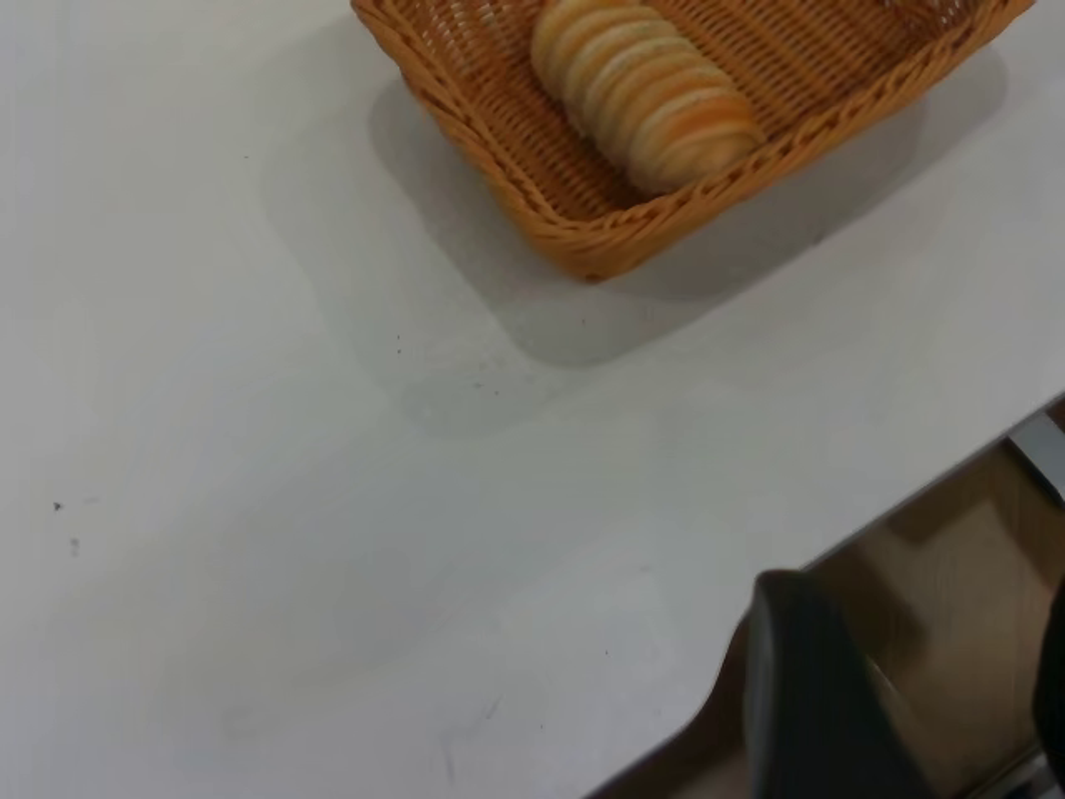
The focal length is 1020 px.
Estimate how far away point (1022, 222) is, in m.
0.50
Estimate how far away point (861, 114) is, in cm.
41.0
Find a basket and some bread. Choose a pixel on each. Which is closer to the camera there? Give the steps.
Basket: at (822, 67), depth ≈ 52.6 cm
Bread: at (638, 90), depth ≈ 45.4 cm
Depths: 45.4 < 52.6
Closer: bread
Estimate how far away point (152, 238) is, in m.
0.51
